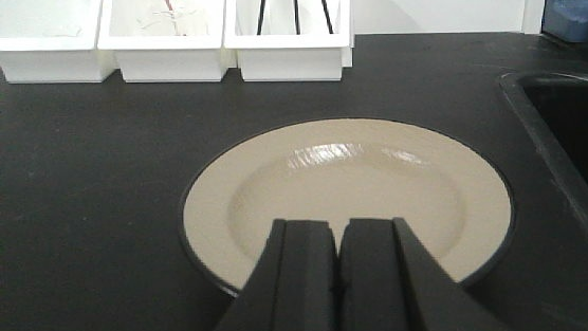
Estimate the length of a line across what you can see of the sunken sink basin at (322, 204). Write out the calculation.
Physical size ~ 21.5 cm
Edge pixels: (183, 212), (507, 194)
Size in pixels = sqrt((507 - 183)**2 + (212 - 194)**2) = 324 px
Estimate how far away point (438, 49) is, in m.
0.773
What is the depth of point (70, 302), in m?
0.343
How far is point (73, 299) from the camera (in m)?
0.345
